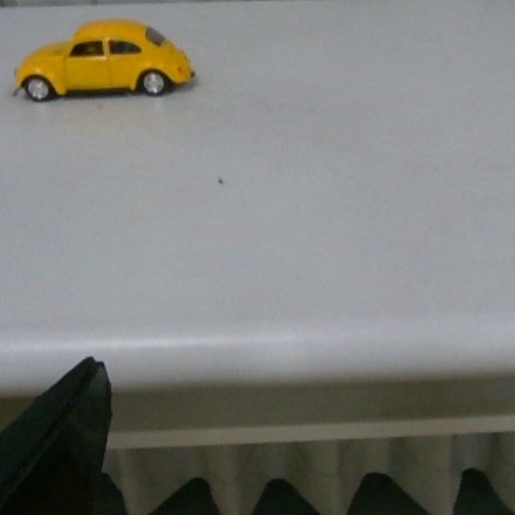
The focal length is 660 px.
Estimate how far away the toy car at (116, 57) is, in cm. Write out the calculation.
True span ≈ 11.2 cm
Endpoints: (22, 63), (186, 54)
Apparent span = sqrt((186 - 22)^2 + (63 - 54)^2) = 164 px
Depth = focal length * true span / apparent span = 660 * 11.2 / 164 = 45.1 cm
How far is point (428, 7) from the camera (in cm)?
62.0
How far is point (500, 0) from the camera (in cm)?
63.1
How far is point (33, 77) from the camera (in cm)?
45.4
